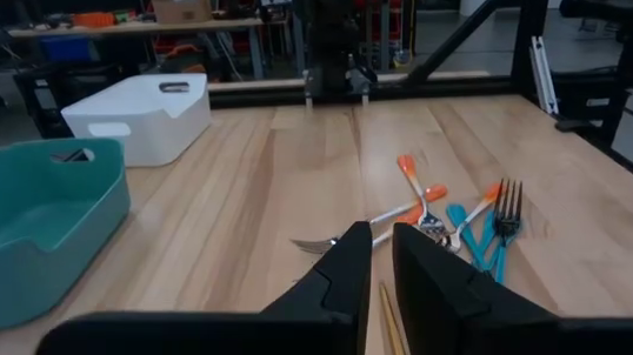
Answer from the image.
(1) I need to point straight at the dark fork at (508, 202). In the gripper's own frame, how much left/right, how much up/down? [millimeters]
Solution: Right by 160 millimetres; down by 113 millimetres.
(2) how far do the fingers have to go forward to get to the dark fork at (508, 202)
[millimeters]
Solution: About 287 millimetres.
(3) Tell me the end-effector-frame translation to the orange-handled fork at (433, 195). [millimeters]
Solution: Right by 81 millimetres; down by 112 millimetres; forward by 307 millimetres.
